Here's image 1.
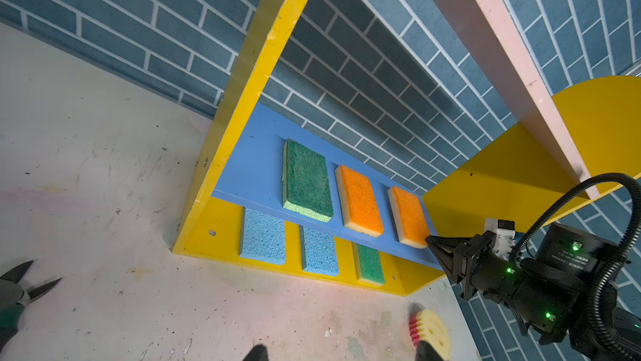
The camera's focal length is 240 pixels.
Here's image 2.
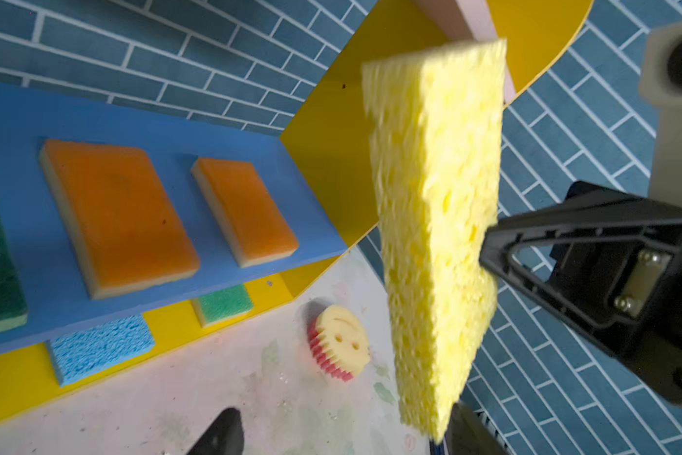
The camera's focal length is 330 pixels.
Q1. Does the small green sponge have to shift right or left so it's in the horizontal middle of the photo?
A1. Right

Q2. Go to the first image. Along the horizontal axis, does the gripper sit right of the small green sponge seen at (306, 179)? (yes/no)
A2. Yes

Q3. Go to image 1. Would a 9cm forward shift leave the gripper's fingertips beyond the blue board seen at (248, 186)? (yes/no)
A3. No

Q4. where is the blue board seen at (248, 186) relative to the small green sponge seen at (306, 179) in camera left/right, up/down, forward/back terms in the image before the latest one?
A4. Left 6.4cm; down 1.2cm; back 4.7cm

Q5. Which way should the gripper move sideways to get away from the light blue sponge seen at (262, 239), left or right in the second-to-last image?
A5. Right

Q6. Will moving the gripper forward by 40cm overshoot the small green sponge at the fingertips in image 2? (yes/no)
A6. Yes

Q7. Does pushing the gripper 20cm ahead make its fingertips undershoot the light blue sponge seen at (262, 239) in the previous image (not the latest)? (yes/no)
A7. Yes

